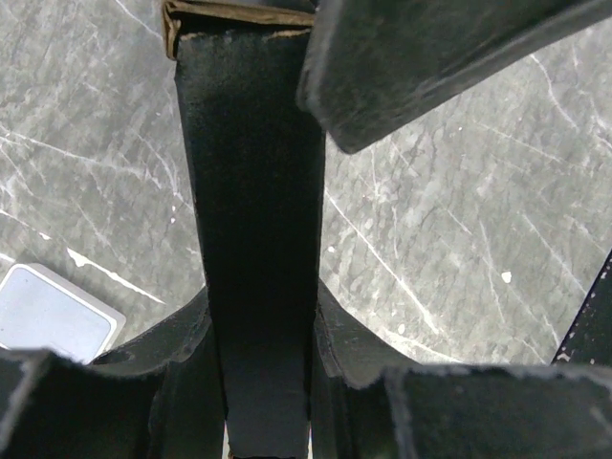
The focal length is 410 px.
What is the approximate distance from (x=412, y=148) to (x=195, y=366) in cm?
34.1

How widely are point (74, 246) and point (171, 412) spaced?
0.359 meters

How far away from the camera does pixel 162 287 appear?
36.6cm

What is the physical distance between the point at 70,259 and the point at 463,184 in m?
0.363

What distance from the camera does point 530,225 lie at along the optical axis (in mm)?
383

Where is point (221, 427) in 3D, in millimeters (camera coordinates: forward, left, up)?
(105, 22, -51)

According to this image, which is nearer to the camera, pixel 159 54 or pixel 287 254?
pixel 287 254

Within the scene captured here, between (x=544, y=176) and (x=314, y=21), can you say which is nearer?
(x=314, y=21)

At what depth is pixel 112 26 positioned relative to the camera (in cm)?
37.3

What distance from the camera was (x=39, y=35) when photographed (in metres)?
0.369

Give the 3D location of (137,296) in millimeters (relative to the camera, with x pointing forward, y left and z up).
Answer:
(364, 152, -61)

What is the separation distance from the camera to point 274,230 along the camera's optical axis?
7.9 centimetres

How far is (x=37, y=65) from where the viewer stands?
368 millimetres

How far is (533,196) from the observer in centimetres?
38.4

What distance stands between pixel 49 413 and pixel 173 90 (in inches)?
14.99

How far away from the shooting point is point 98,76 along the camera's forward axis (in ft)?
1.215

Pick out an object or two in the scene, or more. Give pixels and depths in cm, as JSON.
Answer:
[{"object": "paper box", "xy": [258, 172], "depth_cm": 7.2}]

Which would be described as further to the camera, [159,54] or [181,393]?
[159,54]
